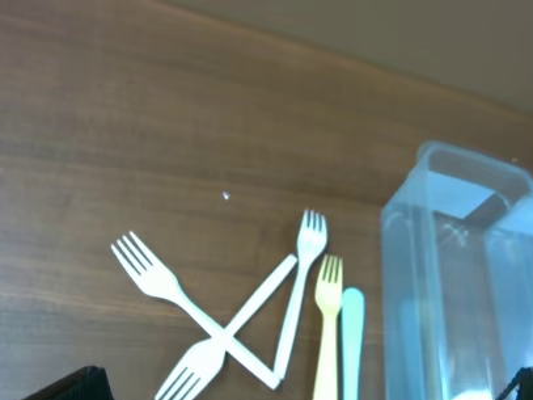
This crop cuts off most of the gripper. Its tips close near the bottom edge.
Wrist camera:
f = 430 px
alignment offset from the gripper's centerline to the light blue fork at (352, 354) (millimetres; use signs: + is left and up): [-34, -183]
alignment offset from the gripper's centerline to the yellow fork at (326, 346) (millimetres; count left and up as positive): [-11, -171]
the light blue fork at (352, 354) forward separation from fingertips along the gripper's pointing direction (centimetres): 22
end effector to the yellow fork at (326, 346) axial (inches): 8
